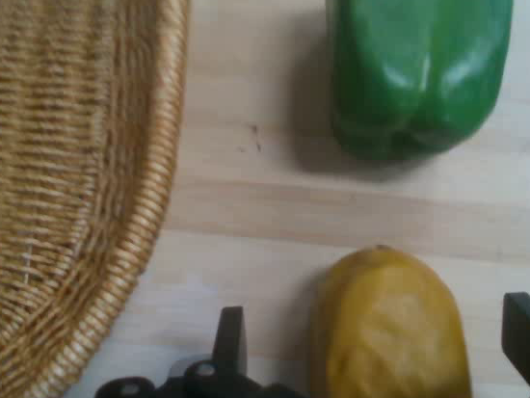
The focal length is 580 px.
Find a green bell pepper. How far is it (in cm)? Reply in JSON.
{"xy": [418, 68], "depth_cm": 19.5}
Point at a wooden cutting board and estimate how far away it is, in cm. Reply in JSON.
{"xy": [246, 212], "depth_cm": 24.7}
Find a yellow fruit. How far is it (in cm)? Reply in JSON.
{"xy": [389, 328], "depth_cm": 18.2}
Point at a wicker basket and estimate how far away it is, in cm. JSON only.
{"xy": [53, 183], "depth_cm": 24.6}
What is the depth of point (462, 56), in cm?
19.7
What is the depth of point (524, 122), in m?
0.253
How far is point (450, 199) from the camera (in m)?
0.247
